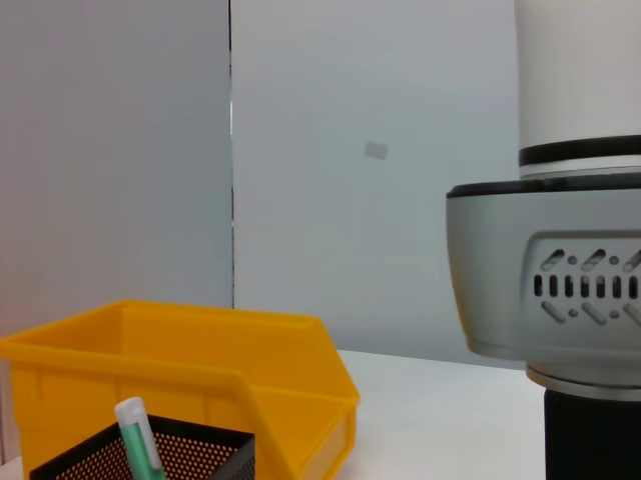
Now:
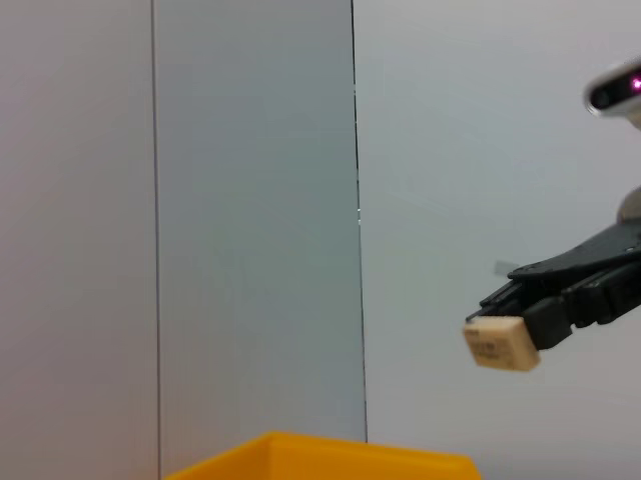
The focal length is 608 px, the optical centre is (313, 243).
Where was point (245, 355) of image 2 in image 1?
[97, 224]
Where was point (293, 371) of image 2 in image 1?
[154, 244]
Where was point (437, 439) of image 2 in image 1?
[301, 313]
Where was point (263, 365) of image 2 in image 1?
[119, 236]
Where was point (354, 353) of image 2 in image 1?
[222, 230]
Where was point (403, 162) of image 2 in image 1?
[279, 30]
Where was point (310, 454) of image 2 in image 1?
[163, 320]
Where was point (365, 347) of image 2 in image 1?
[234, 225]
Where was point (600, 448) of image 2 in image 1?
[448, 318]
